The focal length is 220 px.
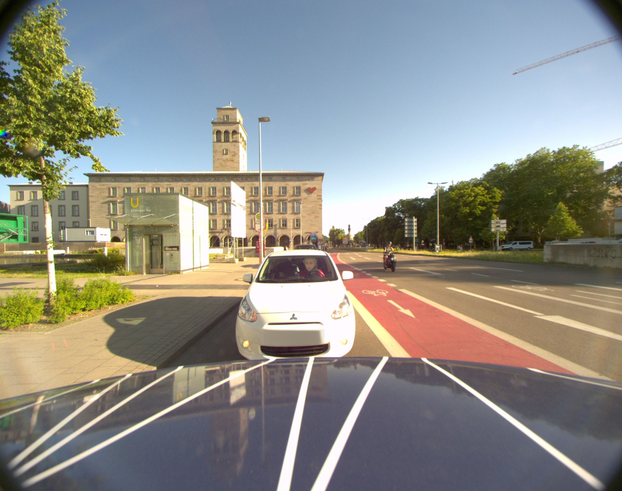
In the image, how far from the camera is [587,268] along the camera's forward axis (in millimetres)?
10509

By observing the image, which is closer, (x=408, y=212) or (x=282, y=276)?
(x=282, y=276)

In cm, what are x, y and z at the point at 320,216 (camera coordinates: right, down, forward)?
(224, -812, 5608)

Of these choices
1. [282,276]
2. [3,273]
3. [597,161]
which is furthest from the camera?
[597,161]

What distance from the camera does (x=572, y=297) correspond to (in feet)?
19.9

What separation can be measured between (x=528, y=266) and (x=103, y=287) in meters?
19.3

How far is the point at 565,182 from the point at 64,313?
82.6 meters

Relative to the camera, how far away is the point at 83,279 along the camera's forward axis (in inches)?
405

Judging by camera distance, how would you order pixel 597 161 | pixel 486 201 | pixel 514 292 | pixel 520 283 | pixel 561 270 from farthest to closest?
pixel 597 161 → pixel 486 201 → pixel 561 270 → pixel 520 283 → pixel 514 292

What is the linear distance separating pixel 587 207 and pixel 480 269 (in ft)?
214

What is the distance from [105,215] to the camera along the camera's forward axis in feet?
181

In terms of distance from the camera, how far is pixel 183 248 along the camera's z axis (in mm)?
11654

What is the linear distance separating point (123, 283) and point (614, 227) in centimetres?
7610

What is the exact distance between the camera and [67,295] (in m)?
5.75

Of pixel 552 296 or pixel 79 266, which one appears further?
pixel 79 266

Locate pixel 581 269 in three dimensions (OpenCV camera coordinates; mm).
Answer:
(13035, 1037, 10583)

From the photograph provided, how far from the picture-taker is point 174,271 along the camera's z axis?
11.4 metres

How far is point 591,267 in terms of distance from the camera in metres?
10.4

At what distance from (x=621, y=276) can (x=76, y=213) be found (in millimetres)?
91492

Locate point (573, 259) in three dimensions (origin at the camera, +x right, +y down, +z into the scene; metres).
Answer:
(13.32, 0.59, 11.14)

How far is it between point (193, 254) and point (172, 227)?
6.66 ft

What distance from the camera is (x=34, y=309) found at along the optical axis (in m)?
4.34

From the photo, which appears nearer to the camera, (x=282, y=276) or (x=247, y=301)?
(x=247, y=301)
